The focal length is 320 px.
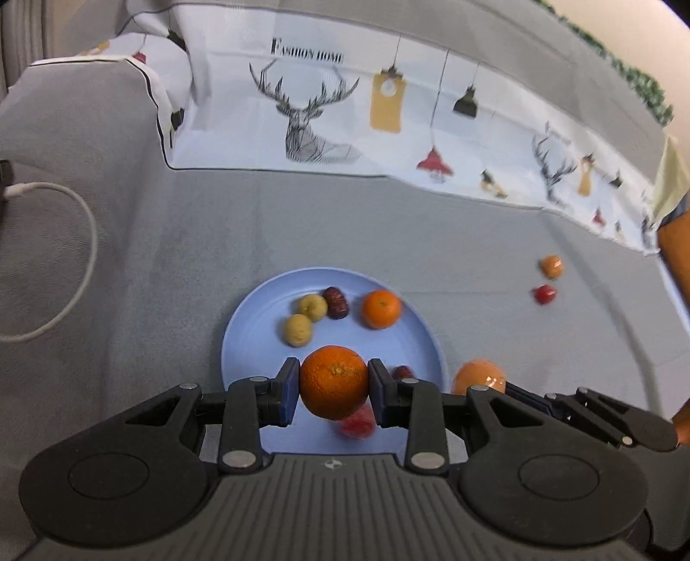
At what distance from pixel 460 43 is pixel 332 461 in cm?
65.9

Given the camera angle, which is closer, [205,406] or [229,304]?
[205,406]

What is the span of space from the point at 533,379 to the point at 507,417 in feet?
1.029

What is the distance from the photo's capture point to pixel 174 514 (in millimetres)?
40

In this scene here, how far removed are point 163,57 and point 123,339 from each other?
0.368 m

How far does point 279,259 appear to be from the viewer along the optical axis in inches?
13.27

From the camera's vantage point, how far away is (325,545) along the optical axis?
38 mm

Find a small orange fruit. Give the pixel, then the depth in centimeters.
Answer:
[551, 266], 44.9 centimeters

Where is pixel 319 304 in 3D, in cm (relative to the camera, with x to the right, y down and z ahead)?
(-1.5, 1.4, 28.7)

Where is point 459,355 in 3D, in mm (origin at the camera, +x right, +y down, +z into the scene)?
(132, 71, 318)

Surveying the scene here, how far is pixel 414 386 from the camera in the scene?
0.100 meters

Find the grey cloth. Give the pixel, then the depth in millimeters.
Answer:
[173, 242], 313 millimeters

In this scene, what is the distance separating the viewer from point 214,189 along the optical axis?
0.378 m

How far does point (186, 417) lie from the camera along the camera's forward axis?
0.073 meters

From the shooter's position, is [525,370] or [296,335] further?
[525,370]

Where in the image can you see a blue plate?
[255, 315]

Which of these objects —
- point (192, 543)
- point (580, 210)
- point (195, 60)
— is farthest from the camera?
point (580, 210)

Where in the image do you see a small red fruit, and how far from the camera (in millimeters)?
(544, 294), 401 millimeters

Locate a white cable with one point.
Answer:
(94, 243)

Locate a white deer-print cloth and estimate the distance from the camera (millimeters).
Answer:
(328, 112), 479 millimeters

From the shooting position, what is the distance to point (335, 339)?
0.292 meters

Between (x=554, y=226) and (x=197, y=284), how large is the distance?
2.162ft

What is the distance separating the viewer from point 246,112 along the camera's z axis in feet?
1.444
